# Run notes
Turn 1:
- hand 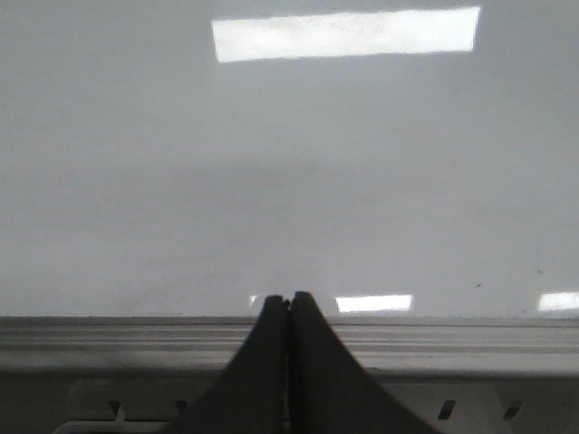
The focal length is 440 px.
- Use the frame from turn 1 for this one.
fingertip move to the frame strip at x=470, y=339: 6 cm to the right; 3 cm down; 3 cm forward
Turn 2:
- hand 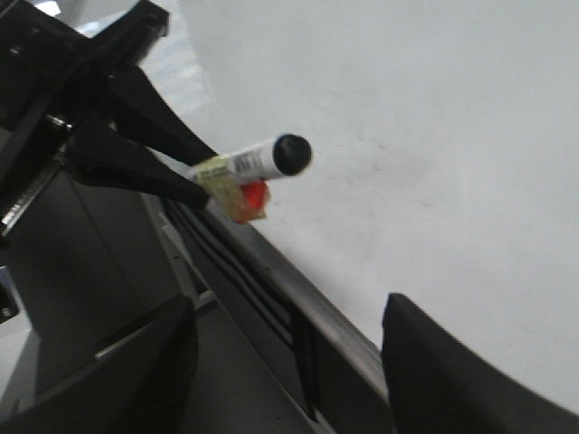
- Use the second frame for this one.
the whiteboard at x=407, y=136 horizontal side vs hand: right
